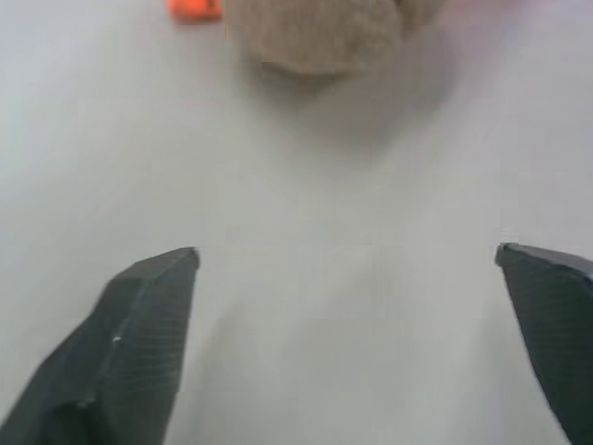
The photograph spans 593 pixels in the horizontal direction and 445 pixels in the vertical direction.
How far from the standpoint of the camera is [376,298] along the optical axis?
0.130 metres

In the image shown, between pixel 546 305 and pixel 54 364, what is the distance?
0.082 meters

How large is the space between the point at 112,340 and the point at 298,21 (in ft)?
0.348

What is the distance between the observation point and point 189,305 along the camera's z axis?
9.9cm

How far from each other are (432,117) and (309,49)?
5.5 centimetres

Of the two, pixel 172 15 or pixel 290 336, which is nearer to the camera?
pixel 290 336

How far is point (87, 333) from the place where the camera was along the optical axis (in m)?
0.065

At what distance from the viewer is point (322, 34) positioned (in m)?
0.135

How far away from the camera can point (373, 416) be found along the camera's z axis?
0.377ft

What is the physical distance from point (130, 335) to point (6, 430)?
0.018 metres

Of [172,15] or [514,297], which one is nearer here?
[514,297]

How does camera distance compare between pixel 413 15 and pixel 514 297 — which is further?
pixel 413 15

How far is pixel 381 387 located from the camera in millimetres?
118

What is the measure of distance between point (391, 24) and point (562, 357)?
103 mm

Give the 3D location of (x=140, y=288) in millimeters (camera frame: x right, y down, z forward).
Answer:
(-25, 11, 73)

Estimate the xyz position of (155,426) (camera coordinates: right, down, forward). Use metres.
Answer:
(-0.023, 0.033, 0.073)

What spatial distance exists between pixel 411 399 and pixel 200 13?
163 millimetres

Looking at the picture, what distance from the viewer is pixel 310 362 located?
12.0 cm

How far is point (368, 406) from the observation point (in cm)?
11.6

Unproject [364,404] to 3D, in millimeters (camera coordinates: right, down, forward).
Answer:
(18, 47, 117)

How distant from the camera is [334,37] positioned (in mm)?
135
